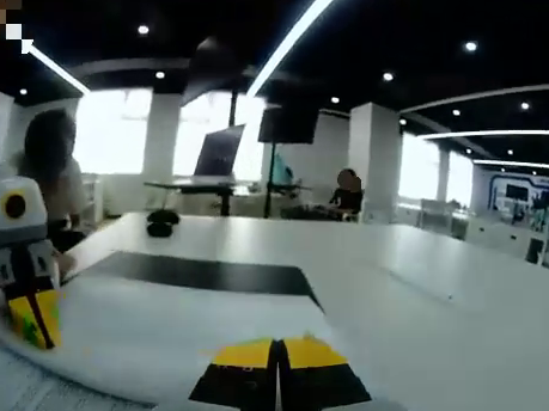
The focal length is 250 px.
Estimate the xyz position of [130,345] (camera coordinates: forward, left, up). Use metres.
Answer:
(0.163, 0.121, -0.115)

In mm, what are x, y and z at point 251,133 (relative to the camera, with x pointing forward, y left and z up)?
(4712, 434, 1388)

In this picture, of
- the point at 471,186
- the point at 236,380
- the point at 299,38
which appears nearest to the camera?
the point at 236,380

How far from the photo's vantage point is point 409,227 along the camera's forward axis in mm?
1024

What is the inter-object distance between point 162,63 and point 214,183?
12.996ft

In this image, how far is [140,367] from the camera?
141mm

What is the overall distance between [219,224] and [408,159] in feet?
17.592

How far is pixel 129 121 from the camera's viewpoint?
4.186m

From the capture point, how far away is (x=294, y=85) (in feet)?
14.495

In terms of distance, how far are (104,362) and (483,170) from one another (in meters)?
7.530

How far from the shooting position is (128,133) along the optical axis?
4.210 metres

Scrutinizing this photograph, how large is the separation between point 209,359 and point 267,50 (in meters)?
3.965

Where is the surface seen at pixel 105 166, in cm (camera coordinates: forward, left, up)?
(414.6, 330.0, 81.0)

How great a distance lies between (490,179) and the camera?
4.855 metres

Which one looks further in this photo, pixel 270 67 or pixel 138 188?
pixel 138 188

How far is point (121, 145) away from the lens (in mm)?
4196

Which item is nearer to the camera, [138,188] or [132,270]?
[132,270]

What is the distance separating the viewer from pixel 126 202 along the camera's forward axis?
4.221 metres

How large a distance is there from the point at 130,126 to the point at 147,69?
1.142 m

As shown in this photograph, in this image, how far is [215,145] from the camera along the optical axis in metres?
1.105

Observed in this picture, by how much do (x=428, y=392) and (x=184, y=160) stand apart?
16.101 feet

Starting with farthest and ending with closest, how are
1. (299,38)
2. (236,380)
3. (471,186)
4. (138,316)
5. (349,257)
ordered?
1. (471,186)
2. (299,38)
3. (349,257)
4. (138,316)
5. (236,380)

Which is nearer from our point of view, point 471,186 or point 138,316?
point 138,316
